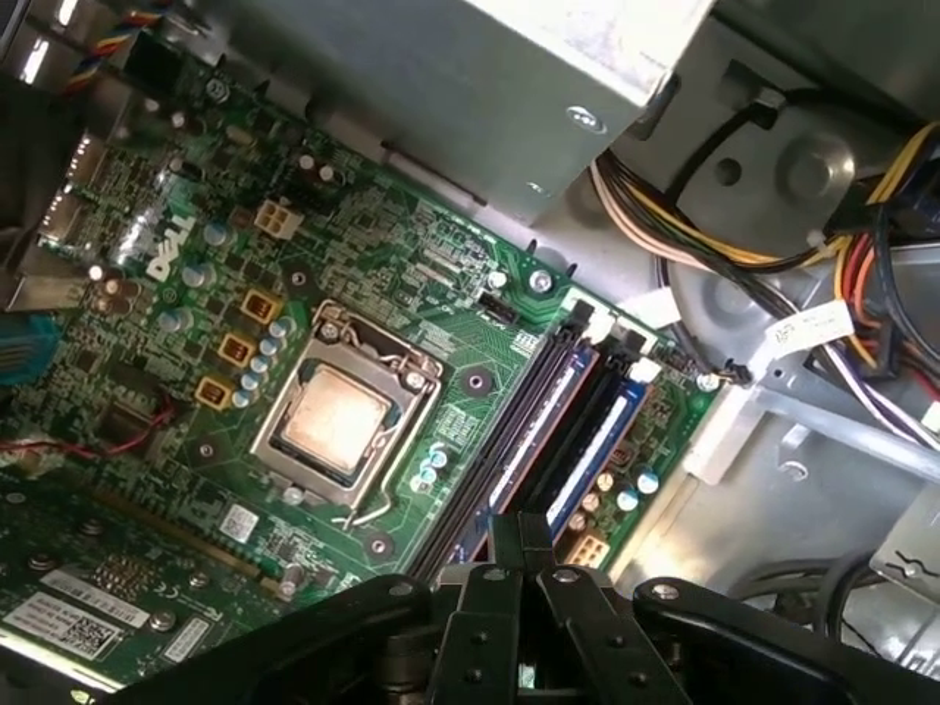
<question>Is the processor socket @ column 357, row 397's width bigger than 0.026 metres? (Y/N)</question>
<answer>Y</answer>
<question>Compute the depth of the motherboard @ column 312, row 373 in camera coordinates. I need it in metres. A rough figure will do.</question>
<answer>about 0.21 metres</answer>
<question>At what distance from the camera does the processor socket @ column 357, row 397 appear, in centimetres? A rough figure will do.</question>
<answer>about 21 centimetres</answer>
